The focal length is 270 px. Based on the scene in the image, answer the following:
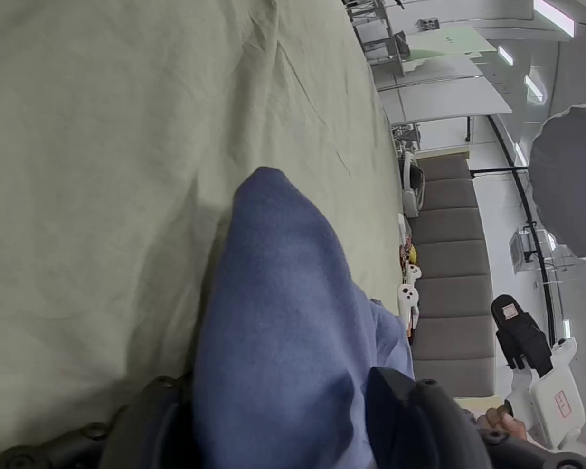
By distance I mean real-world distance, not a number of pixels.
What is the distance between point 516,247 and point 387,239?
7.77 metres

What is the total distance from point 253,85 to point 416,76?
396.7cm

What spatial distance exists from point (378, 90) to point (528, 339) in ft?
12.38

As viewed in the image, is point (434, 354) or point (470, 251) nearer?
point (434, 354)

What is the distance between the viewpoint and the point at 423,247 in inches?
41.17

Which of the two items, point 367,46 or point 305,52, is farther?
point 367,46

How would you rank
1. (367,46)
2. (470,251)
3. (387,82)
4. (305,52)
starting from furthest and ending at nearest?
(367,46), (387,82), (470,251), (305,52)

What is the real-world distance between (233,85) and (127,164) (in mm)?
80

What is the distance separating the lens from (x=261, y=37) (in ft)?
0.51

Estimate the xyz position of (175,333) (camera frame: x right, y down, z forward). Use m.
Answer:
(-0.043, 0.036, 0.089)

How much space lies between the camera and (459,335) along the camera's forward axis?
2.720 ft

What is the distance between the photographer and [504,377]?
4374 millimetres

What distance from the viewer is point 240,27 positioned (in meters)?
0.13

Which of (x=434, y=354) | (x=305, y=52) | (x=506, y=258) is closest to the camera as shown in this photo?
(x=305, y=52)

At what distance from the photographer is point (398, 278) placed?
2.336 ft

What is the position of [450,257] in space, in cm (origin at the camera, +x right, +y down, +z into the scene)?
(64.1, 8.3, 97.3)

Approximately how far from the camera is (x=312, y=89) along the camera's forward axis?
0.23 m

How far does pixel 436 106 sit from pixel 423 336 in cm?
270.9

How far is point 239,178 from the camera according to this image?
0.424ft

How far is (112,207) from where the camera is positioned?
0.232 feet

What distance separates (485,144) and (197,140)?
931.6 cm

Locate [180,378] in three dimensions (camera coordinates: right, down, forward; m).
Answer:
(-0.042, 0.052, 0.085)
